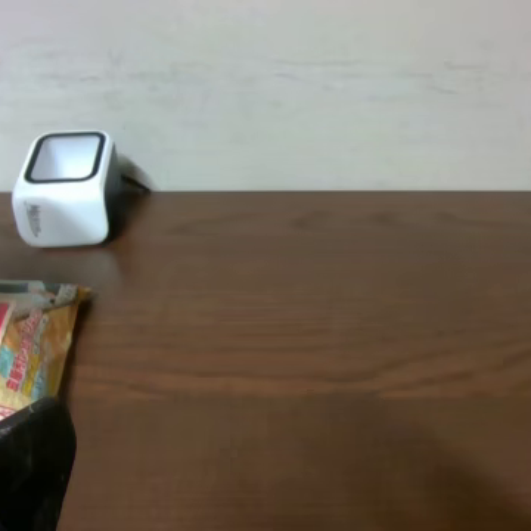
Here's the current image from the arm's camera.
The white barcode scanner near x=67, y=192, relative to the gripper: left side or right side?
left
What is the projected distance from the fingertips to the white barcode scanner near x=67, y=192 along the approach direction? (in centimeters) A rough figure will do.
37
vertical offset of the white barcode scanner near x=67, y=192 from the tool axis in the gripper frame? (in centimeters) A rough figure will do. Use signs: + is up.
-6
